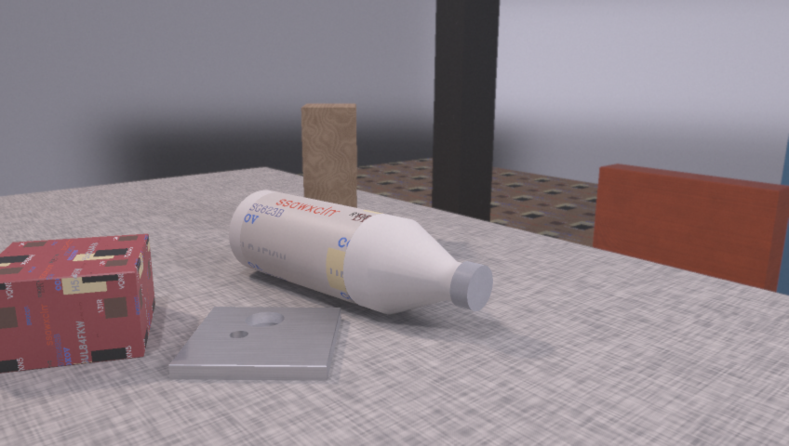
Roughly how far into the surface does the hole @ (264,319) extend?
0.8 cm
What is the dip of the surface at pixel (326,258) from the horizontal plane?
80 degrees
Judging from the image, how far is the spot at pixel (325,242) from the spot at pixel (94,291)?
15.0 cm
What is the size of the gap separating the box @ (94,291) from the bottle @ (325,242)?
7.3 cm
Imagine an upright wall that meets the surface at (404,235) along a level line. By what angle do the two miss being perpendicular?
32 degrees
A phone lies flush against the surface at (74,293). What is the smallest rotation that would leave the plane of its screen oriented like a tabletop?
90 degrees
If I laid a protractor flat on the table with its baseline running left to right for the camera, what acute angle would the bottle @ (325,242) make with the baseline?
40 degrees
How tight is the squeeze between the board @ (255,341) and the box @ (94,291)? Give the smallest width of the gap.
2.5 cm
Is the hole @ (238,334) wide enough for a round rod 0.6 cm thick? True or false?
True
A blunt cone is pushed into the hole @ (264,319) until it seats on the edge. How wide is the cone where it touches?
2.5 cm
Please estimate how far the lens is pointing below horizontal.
14 degrees
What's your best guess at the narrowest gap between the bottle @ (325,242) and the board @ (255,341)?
1.0 cm
